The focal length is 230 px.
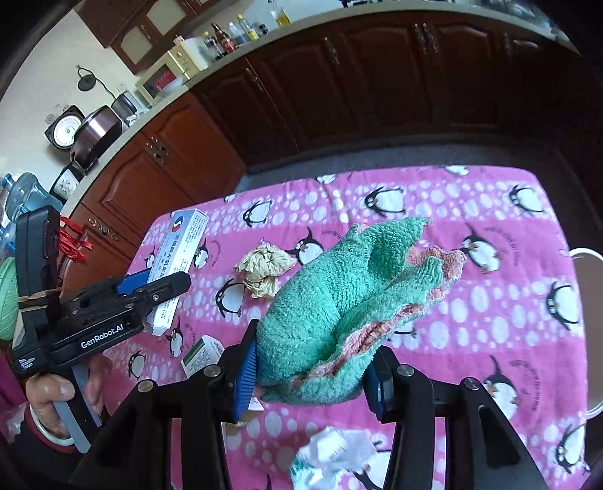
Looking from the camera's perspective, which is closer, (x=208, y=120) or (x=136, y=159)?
(x=136, y=159)

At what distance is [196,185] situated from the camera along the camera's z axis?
1.05 metres

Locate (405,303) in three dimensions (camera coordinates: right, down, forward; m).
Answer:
(0.039, 0.013, 0.082)

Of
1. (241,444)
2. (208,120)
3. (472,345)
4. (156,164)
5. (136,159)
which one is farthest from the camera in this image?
(208,120)

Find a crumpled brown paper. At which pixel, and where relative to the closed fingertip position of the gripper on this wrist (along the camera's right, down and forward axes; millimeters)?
[264, 268], offset (-42, -37, 113)

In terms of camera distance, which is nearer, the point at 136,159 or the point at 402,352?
the point at 402,352

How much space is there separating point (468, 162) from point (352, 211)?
1.05 meters

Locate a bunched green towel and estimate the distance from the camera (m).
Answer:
(332, 302), 0.100 m

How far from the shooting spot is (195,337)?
0.905ft

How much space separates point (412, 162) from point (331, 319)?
1.17 m

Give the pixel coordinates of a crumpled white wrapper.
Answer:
(332, 456)

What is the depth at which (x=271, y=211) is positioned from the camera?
1.095 ft

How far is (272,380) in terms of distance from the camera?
0.293 ft

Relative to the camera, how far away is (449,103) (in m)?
0.73

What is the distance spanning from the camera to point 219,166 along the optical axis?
1174mm

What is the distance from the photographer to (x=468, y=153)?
869mm

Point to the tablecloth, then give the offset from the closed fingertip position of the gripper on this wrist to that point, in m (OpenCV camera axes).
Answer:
(490, 302), offset (0.167, -0.006, 0.028)

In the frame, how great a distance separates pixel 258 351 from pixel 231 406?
0.03m

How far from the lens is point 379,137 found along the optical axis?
1045 mm

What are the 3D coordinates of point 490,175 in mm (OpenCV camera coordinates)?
(243, -120, 211)

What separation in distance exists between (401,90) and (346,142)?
1.431 ft

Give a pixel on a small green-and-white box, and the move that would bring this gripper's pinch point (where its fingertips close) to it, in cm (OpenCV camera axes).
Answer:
(202, 356), offset (-11.0, 5.9, 9.2)
